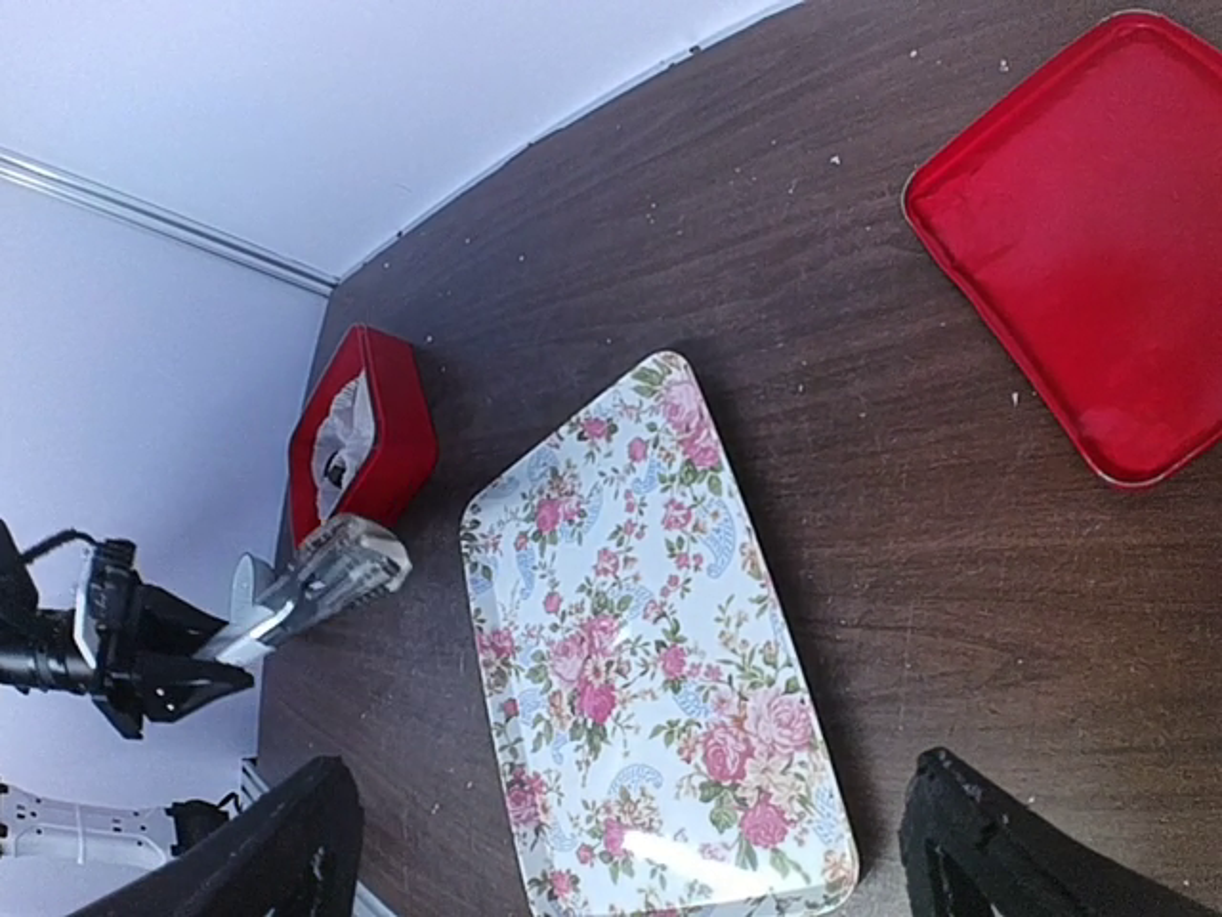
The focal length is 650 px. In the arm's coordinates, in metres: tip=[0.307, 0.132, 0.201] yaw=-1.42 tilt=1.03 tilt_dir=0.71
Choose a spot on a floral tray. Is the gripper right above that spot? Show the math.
Floral tray: pixel (669, 774)
Going straight down, the gripper lands at: (947, 723)
Error right in the picture ≈ -0.141 m
Error up in the picture ≈ -0.018 m
Picture right, in the arm's axes = (cos(yaw), sin(yaw)) = (cos(-1.42), sin(-1.42)) = (0.150, -0.989)
Picture up, in the arm's axes = (-sin(yaw), cos(yaw)) = (0.989, 0.150)
Move = error right × picture right + error up × picture up = -0.141 × (0.150, -0.989) + (-0.018) × (0.989, 0.150) = (-0.039, 0.137) m
New position = tip + move = (0.307, 0.132) + (-0.039, 0.137) = (0.268, 0.269) m
Distance to move = √((-0.039)² + 0.137²) = 0.142 m
Lined up (within 0.02 m)? 0.142 ≥ 0.02, so no
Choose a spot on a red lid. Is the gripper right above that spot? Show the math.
Red lid: pixel (1072, 211)
Going straight down, the gripper lands at: (947, 723)
Error right in the picture ≈ 0.107 m
Error up in the picture ≈ 0.199 m
Picture right, in the arm's axes = (cos(yaw), sin(yaw)) = (cos(-1.42), sin(-1.42)) = (0.150, -0.989)
Picture up, in the arm's axes = (-sin(yaw), cos(yaw)) = (0.989, 0.150)
Move = error right × picture right + error up × picture up = 0.107 × (0.150, -0.989) + 0.199 × (0.989, 0.150) = (0.213, -0.076) m
New position = tip + move = (0.307, 0.132) + (0.213, -0.076) = (0.520, 0.056) m
Distance to move = √(0.213² + (-0.076)²) = 0.226 m
Lined up (within 0.02 m)? 0.226 ≥ 0.02, so no
